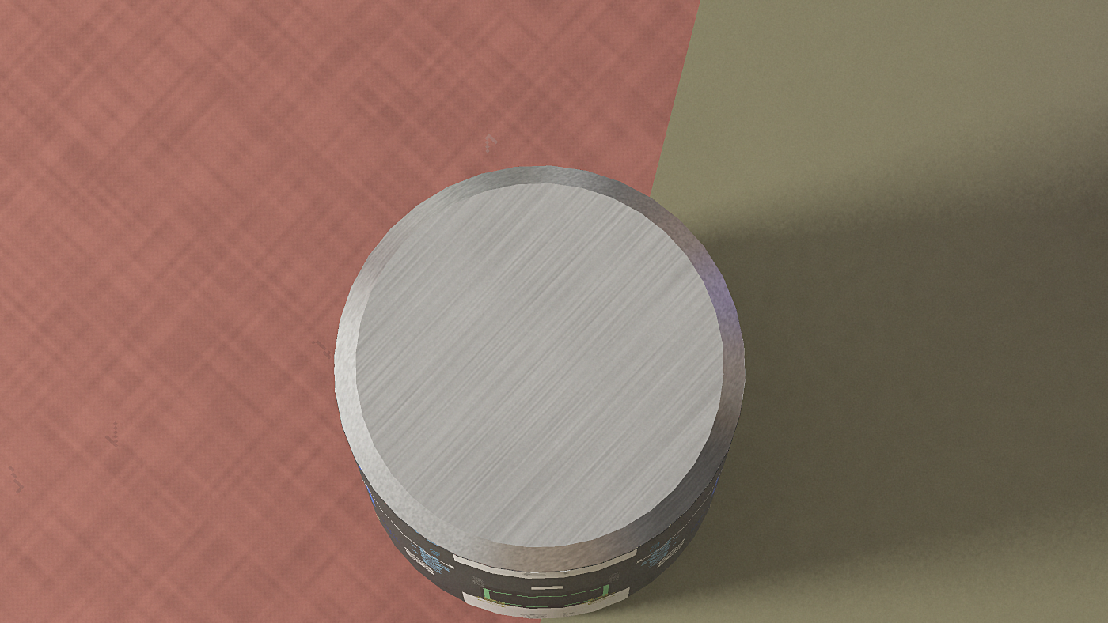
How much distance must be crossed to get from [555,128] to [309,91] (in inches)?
2.03

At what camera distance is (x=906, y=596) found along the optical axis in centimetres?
86.3

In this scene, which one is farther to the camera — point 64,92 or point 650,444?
point 64,92

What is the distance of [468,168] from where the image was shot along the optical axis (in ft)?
2.88

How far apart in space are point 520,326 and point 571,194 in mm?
26

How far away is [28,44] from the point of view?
2.892 feet

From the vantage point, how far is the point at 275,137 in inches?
34.58

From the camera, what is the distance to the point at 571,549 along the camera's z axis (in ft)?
2.48

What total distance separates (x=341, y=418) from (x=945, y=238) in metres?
0.17

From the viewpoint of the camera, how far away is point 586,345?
2.492ft

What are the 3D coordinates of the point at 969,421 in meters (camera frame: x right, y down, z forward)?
(0.085, 0.023, 0.868)

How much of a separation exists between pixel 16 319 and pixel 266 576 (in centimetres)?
7.4

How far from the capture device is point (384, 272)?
0.76 meters

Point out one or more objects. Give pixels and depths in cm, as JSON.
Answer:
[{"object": "can", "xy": [540, 388], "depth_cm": 75.8}]

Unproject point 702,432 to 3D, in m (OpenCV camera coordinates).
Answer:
(0.026, 0.022, 0.757)

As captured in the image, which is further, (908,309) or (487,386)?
(908,309)

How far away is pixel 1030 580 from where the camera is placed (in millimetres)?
863

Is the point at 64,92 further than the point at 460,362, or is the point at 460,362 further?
the point at 64,92
